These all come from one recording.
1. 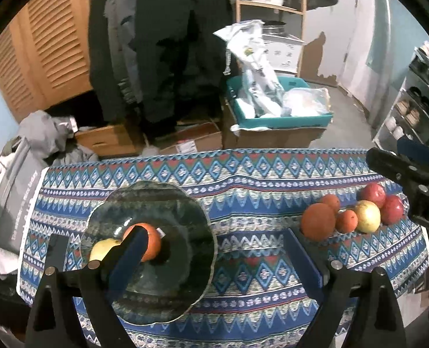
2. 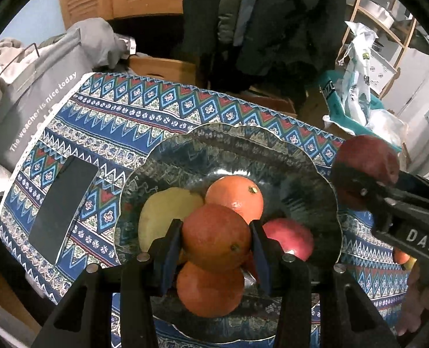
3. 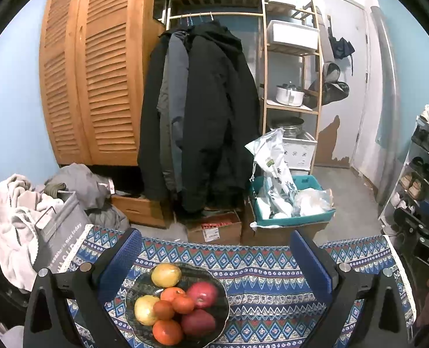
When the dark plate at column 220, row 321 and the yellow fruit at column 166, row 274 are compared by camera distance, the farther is the yellow fruit.
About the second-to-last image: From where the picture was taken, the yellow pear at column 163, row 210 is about one hundred fifty millimetres away.
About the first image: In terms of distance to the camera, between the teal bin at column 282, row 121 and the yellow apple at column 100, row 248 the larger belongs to the teal bin.
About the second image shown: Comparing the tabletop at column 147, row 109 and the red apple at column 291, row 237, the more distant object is the tabletop.
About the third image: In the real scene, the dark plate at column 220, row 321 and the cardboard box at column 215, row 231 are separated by five hundred fifty millimetres, point to point.
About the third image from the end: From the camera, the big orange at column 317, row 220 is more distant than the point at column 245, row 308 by fifty-two millimetres.
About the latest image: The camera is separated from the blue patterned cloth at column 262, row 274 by three hundred ninety-eight millimetres.
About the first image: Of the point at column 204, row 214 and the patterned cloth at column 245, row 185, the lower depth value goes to the point at column 204, row 214.
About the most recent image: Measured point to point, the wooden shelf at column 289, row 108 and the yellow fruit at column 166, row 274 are eight hundred twenty-five millimetres apart.
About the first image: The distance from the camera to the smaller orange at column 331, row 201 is two hundred seventy-nine millimetres.
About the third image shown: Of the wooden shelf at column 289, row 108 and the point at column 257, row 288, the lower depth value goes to the point at column 257, row 288.
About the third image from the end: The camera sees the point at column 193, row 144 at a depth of seven hundred nineteen millimetres.
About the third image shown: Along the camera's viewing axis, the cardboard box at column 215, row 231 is eight hundred twenty-eight millimetres out.
